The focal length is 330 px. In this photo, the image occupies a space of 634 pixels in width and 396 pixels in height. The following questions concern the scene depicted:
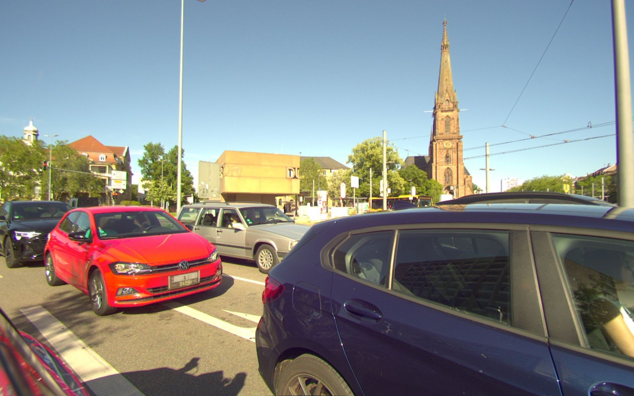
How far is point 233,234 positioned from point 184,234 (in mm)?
1912

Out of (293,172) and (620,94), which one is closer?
(620,94)

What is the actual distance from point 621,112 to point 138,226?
9.65 meters

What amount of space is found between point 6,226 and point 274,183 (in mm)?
31928

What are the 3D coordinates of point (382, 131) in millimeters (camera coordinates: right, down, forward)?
(5528, -4944, 25731)

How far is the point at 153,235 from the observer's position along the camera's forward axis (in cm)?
519

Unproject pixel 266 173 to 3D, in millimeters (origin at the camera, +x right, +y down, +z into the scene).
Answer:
(-5420, -2715, 39366)

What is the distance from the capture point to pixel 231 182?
37739mm

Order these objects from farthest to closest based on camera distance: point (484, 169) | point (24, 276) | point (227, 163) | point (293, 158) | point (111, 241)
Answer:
point (293, 158), point (227, 163), point (484, 169), point (24, 276), point (111, 241)

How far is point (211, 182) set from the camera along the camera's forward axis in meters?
15.0

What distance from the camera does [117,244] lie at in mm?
4508

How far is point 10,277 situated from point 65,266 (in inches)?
113

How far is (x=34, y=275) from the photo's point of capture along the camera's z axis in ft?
23.2

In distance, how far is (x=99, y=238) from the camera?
4.71 m

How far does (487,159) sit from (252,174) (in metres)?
24.6

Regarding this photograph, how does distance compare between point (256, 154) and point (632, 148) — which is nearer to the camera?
point (632, 148)

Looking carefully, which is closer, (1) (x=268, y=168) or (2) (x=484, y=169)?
(2) (x=484, y=169)

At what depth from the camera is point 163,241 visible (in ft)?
15.7

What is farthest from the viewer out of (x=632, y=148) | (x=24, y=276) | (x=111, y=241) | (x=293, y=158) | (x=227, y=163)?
(x=293, y=158)

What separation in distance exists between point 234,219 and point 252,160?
31310 mm

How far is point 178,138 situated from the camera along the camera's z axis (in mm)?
16300

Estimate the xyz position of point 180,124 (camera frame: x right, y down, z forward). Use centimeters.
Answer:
(-652, -350, 1636)

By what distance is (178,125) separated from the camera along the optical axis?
1627cm
